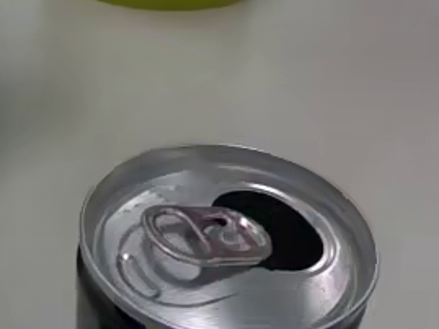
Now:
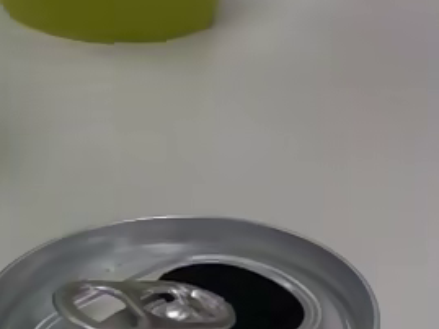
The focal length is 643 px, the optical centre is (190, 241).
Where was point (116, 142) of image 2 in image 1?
[164, 99]
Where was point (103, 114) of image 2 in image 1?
[151, 75]
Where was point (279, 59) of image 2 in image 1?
[312, 28]
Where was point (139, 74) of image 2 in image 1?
[182, 39]
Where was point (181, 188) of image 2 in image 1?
[225, 141]
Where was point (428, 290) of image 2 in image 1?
out of view
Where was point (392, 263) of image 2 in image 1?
[416, 210]
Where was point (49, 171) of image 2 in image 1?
[106, 123]
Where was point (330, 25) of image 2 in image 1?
out of view
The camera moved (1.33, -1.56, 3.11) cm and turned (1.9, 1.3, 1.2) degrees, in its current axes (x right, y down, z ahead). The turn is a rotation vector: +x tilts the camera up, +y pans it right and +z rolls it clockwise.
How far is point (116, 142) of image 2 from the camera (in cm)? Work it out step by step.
In image 1: (164, 99)
Lens distortion: small
Without the rotation = (164, 99) rotated by (-1.9, -1.3, -1.2) degrees = (147, 122)
Disparity in x = 147 − 116 = 31 px
Pixels from centre = 147 − 190 = -43 px
Depth = (focal length × move right − pixels from centre × move ahead) ÷ disparity = (643 × 1.33 − (-43) × 3.11) ÷ 31 = (855.19 − (-133.73)) ÷ 31 = 988.92 ÷ 31 = 31.9 cm
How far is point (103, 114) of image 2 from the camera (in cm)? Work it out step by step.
In image 1: (151, 75)
Lens distortion: small
Without the rotation = (151, 75) rotated by (-1.9, -1.3, -1.2) degrees = (133, 98)
Disparity in x = 133 − 103 = 30 px
Pixels from centre = 133 − 190 = -57 px
Depth = (focal length × move right − pixels from centre × move ahead) ÷ disparity = (643 × 1.33 − (-57) × 3.11) ÷ 30 = (855.19 − (-177.27)) ÷ 30 = 1032.46 ÷ 30 = 34.4 cm
